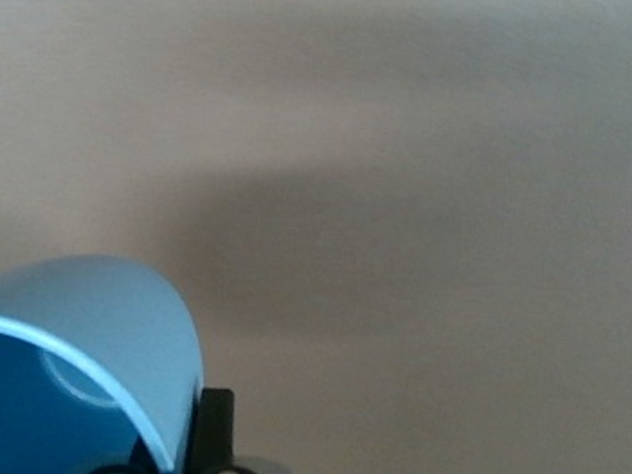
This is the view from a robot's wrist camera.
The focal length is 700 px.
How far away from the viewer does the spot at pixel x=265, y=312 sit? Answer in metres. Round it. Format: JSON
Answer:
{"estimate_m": 0.32}
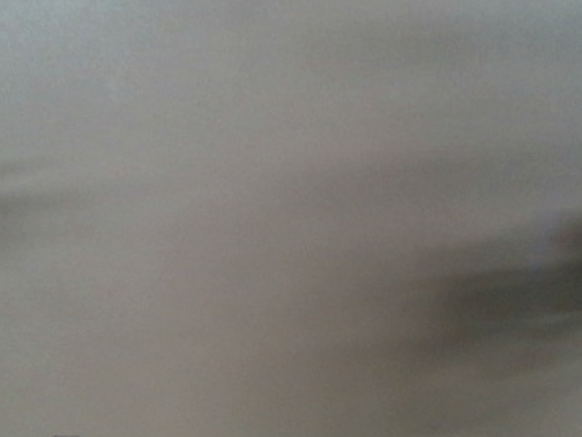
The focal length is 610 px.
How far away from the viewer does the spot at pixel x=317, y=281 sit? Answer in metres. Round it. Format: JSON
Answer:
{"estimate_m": 0.53}
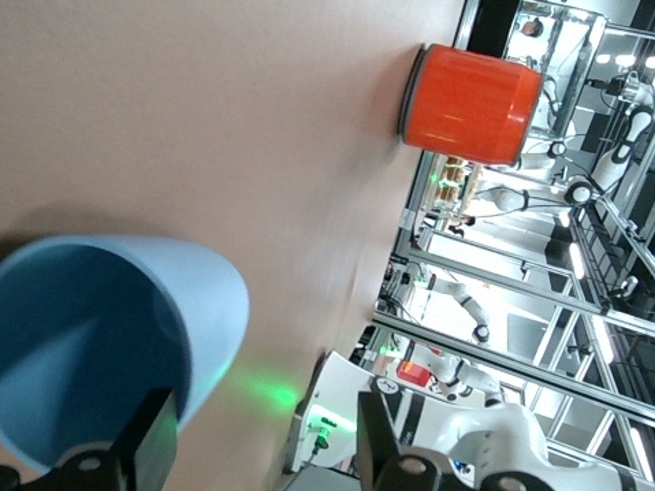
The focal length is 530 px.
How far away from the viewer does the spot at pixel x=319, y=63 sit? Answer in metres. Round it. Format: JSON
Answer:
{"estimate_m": 0.42}
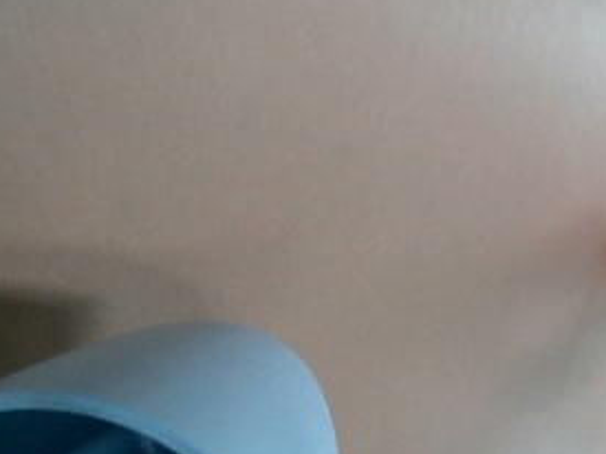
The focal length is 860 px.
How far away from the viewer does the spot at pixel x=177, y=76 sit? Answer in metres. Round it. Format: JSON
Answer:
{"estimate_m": 0.23}
